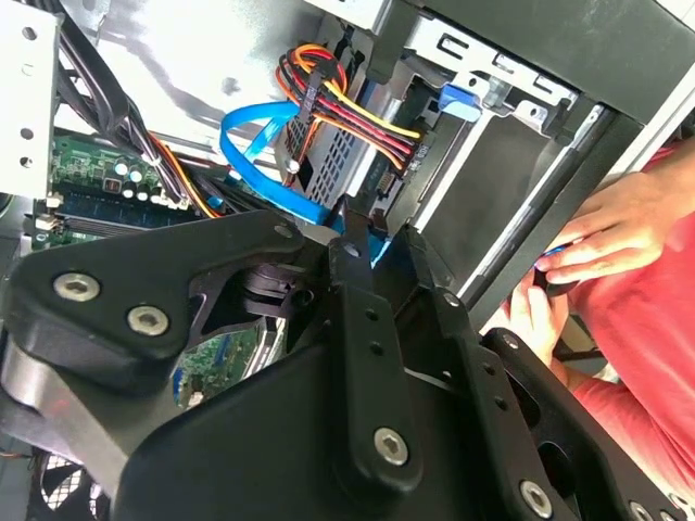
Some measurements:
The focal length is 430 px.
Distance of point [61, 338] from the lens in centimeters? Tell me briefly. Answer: Along the camera's viewing axis, point [61, 338] is 6.4 cm out.
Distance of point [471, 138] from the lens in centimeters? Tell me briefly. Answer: Along the camera's viewing axis, point [471, 138] is 19.1 cm out.
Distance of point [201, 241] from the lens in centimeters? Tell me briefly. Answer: Along the camera's viewing axis, point [201, 241] is 9.4 cm out.
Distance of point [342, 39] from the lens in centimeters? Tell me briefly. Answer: Along the camera's viewing axis, point [342, 39] is 24.2 cm out.
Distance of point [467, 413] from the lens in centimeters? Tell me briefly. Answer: Along the camera's viewing axis, point [467, 413] is 8.5 cm out.
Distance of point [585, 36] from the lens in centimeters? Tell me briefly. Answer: Along the camera's viewing axis, point [585, 36] is 15.3 cm out.
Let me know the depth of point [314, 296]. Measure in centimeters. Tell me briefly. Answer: The z-distance from the camera to point [314, 296] is 11.6 cm.
